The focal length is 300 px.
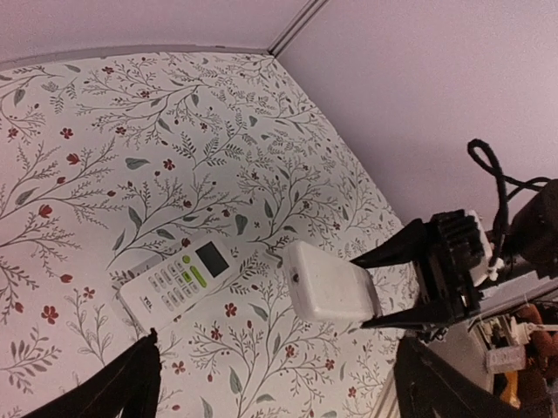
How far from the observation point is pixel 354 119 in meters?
0.761

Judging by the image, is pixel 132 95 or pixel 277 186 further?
pixel 277 186

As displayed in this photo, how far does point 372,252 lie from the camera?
0.845 feet

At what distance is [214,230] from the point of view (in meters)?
0.369

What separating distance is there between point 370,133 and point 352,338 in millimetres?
533

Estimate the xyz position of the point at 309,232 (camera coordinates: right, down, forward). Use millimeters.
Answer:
(53, 43, 478)

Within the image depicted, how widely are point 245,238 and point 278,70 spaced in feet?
1.696

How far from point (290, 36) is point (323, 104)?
0.224m

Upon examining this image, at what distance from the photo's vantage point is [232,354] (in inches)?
11.76

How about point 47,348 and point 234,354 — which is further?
point 234,354

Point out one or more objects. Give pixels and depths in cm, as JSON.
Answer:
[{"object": "white remote", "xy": [166, 283], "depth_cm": 27.9}]

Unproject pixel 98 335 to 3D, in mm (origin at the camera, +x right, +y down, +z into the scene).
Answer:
(-165, 121, 224)

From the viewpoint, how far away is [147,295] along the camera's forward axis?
26.1cm

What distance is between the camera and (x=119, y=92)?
370mm

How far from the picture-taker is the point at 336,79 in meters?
0.748

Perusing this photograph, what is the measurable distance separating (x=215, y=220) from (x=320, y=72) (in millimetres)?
584

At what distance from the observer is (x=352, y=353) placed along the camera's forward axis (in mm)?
406

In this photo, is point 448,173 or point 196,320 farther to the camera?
point 448,173
